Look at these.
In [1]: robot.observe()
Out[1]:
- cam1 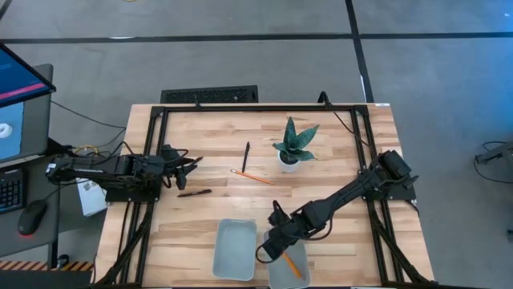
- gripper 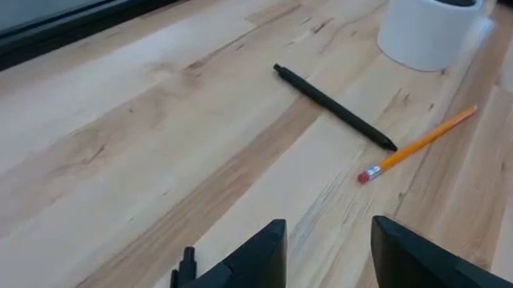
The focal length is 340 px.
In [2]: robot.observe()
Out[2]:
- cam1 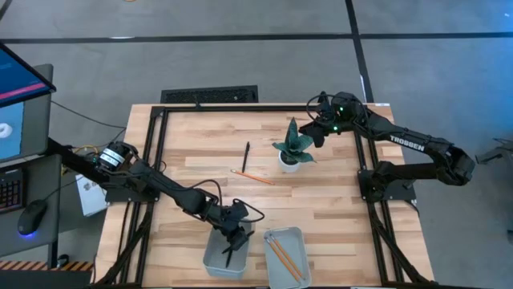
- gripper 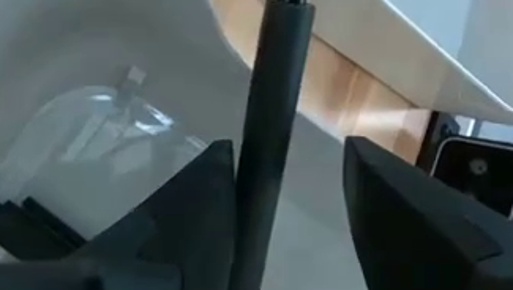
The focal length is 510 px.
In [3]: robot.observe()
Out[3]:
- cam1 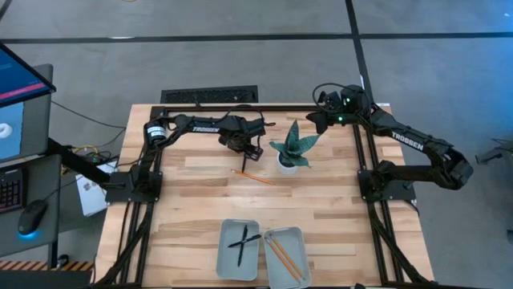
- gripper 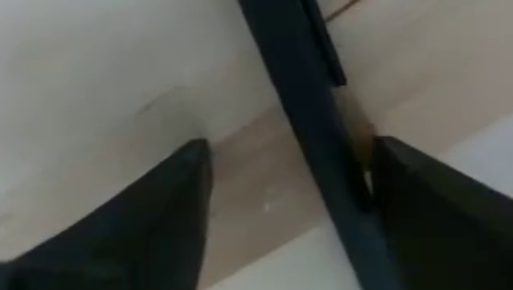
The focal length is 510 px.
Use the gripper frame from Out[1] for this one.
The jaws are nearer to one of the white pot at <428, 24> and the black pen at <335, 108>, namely the black pen.
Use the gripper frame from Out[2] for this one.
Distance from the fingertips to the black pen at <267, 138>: 1.2 centimeters.
